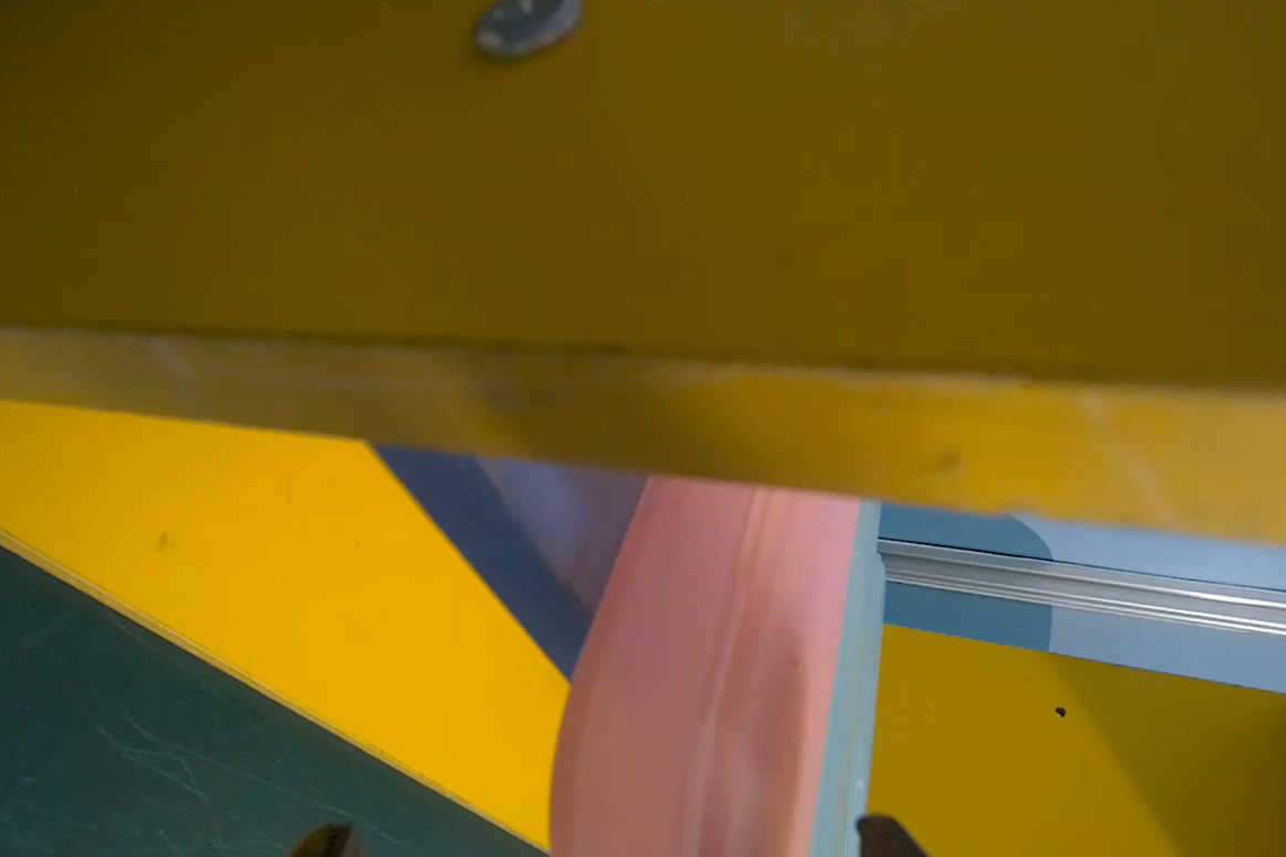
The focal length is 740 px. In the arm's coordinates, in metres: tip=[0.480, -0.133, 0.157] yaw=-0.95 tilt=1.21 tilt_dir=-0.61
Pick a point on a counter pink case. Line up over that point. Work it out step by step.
Counter pink case: at (710, 815)
Spot straight below the gripper: (613, 833)
Error right in the image ~ -0.010 m, ignoring height (the point only appears right of the landing spot because of the viewpoint)
Error up in the image ~ 0.012 m
Image right, in the arm's axes = (cos(yaw), sin(yaw)) = (cos(-0.95), sin(-0.95)) = (0.582, -0.813)
Image up, in the arm's axes = (-sin(yaw), cos(yaw)) = (0.813, 0.582)
Move = error right * image right + error up * image up = -0.010 * (0.582, -0.813) + 0.012 * (0.813, 0.582) = (0.004, 0.015) m
Target = tip + move = (0.480, -0.133) + (0.004, 0.015) = (0.484, -0.118) m
Distance to move = sqrt(0.004**2 + 0.015**2) = 0.016 m
Lined up already (within 0.02 m)? 0.016 < 0.02, so yes
